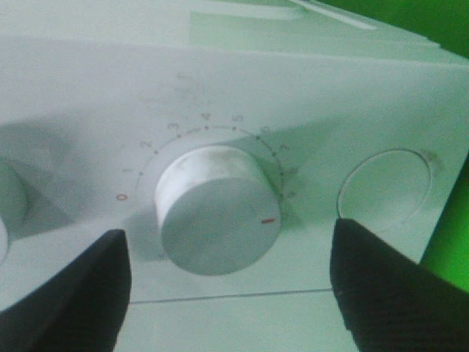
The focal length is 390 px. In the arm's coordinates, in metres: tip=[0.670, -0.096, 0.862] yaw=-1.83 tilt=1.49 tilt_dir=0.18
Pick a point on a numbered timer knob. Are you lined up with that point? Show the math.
Numbered timer knob: at (217, 207)
Spot straight below the gripper: (221, 252)
Error right in the picture ≈ 0.019 m
Error up in the picture ≈ 0.003 m
Picture right, in the arm's axes = (cos(yaw), sin(yaw)) = (cos(-1.83), sin(-1.83)) = (-0.256, -0.967)
Picture up, in the arm's axes = (-sin(yaw), cos(yaw)) = (0.967, -0.256)
Move = error right × picture right + error up × picture up = 0.019 × (-0.256, -0.967) + 0.003 × (0.967, -0.256) = (-0.002, -0.019) m
Target = tip + move = (0.670, -0.096) + (-0.002, -0.019) = (0.668, -0.115) m
Distance to move = √((-0.002)² + (-0.019)²) = 0.019 m
Lined up (within 0.02 m)? 0.019 < 0.02, so yes
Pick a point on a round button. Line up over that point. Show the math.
Round button: at (383, 189)
Spot straight below the gripper: (221, 252)
Error right in the picture ≈ 0.014 m
Error up in the picture ≈ 0.022 m
Picture right, in the arm's axes = (cos(yaw), sin(yaw)) = (cos(-1.83), sin(-1.83)) = (-0.256, -0.967)
Picture up, in the arm's axes = (-sin(yaw), cos(yaw)) = (0.967, -0.256)
Move = error right × picture right + error up × picture up = 0.014 × (-0.256, -0.967) + 0.022 × (0.967, -0.256) = (0.018, -0.019) m
Target = tip + move = (0.670, -0.096) + (0.018, -0.019) = (0.688, -0.115) m
Distance to move = √(0.018² + (-0.019)²) = 0.026 m
Already lined up (within 0.02 m)? 0.026 ≥ 0.02, so no
